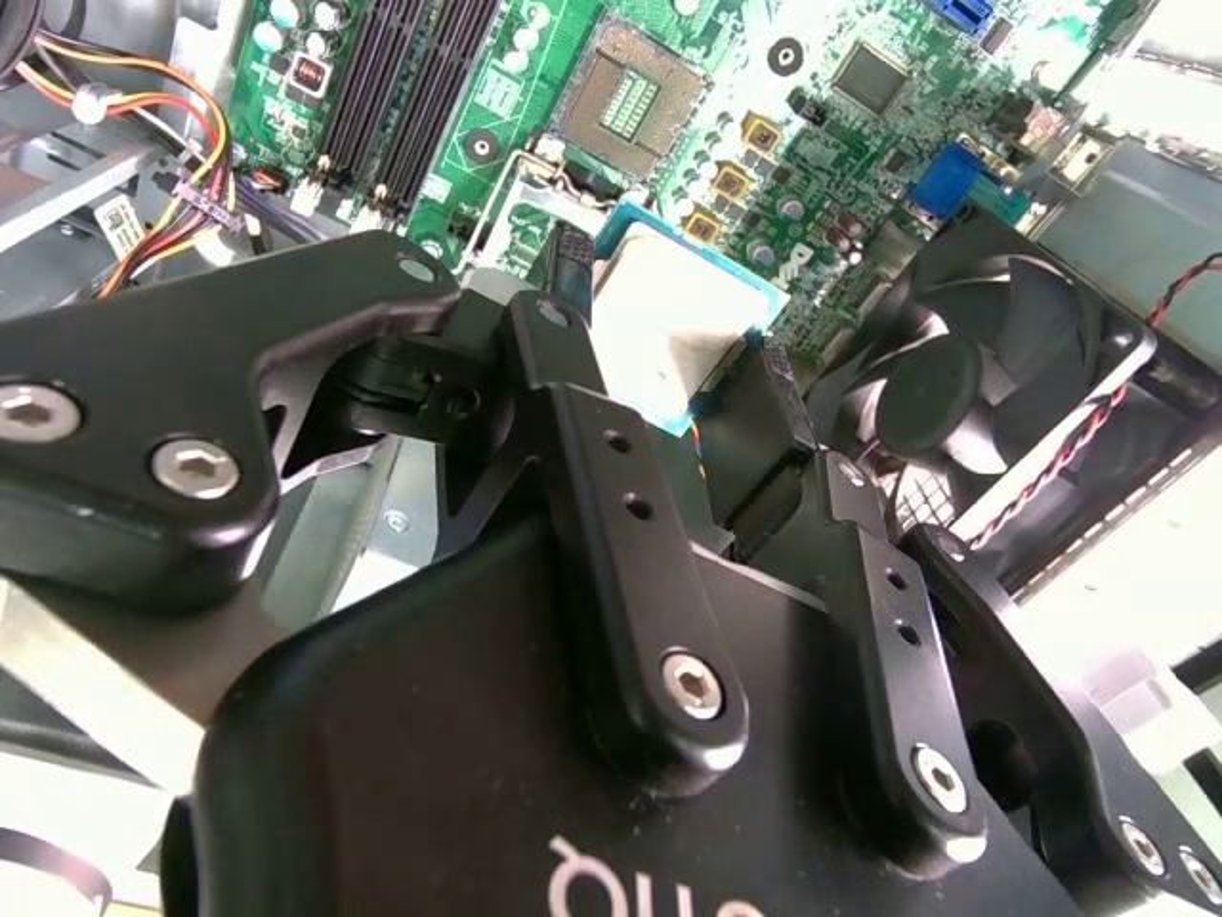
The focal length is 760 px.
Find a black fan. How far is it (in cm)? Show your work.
Location: (986, 344)
Opposite edges: (903, 463), (1064, 267)
Size in the image = √((1064 − 903)² + (463 − 267)²) = 254 px
True size ≈ 6.4 cm
Distance = focal length × true size / size in the image = 760 × 6.4 / 254 = 19.1 cm
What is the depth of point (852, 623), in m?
0.09
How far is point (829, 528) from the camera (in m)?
0.11
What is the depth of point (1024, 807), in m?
0.10
